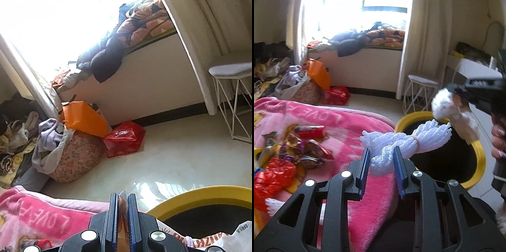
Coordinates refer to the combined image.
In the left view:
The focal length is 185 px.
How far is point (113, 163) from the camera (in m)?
1.511
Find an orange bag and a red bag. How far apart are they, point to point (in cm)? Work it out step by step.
Orange bag: at (83, 120), depth ≈ 149.9 cm
Red bag: at (124, 138), depth ≈ 148.6 cm
Gap in the image plane ≈ 37.4 cm
Depth gap = 149.9 - 148.6 = 1.3 cm
Total distance = √(gap in the image plane² + depth gap²) = √(37.4² + 1.3²) = 37.4 cm
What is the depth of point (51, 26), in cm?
193.0
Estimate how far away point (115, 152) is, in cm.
156.0
